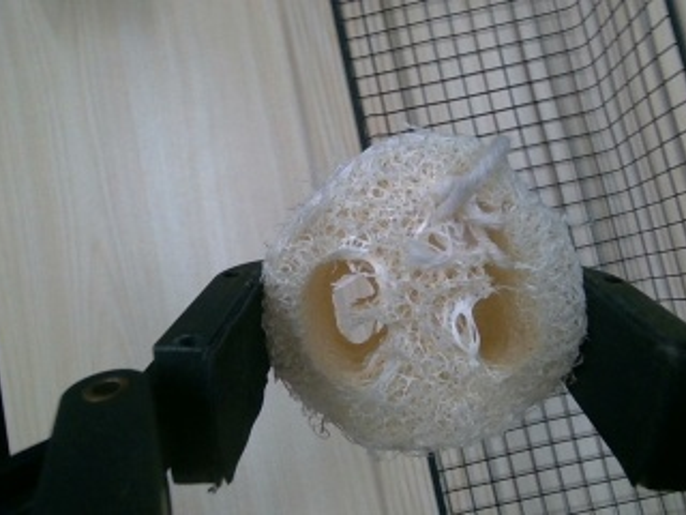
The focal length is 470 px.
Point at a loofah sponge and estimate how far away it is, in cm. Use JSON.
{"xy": [427, 316], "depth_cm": 7.4}
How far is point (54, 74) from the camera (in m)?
0.294
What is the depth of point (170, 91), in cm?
29.0
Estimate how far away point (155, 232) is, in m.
0.282
